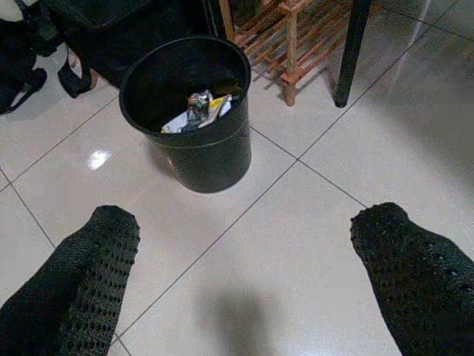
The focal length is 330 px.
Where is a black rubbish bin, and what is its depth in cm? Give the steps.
Pixel: (209, 157)
Edge pixels: (124, 115), (247, 113)
Apparent span = √((247 − 124)² + (115 − 113)²) = 123 px
True span ≈ 22.8 cm
Depth = focal length × true span ÷ apparent span = 330 × 22.8 ÷ 123 = 61.2 cm
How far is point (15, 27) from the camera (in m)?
1.063
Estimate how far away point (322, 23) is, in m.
0.877
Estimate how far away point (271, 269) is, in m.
0.698
